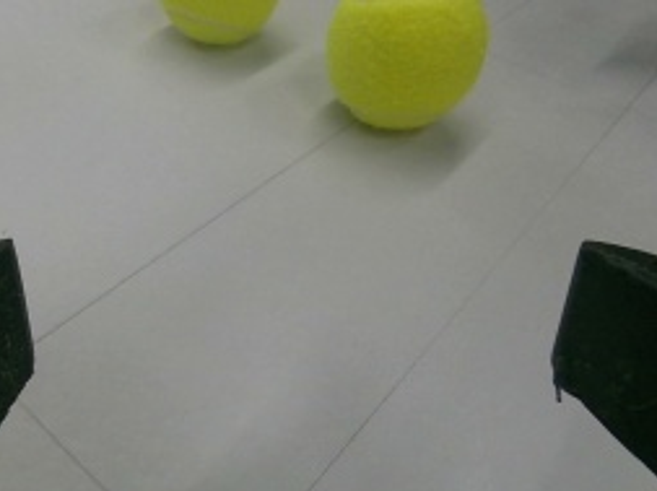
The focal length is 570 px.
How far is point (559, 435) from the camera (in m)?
0.164
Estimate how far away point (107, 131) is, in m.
0.246
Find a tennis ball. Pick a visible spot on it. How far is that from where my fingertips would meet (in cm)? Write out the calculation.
Where the fingertips would meet: at (281, 287), depth ≈ 10.8 cm
Tennis ball: at (403, 45), depth ≈ 21.4 cm
Ahead = object depth - fingertip depth = 21.4 - 10.8 = 10.6 cm
Right of the fingertips ≈ 5.1 cm
Down from the fingertips ≈ -9.7 cm
Straight-line distance = √(ahead² + right² + down²) = √(10.6² + 5.1² + (-9.7)²) = 15.2 cm
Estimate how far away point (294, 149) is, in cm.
24.7
